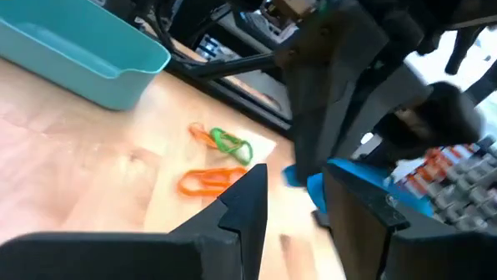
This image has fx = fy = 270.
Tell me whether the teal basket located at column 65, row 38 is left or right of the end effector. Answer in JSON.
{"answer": "left"}

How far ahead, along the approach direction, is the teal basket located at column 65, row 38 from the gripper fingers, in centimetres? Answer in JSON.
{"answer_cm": 22.7}

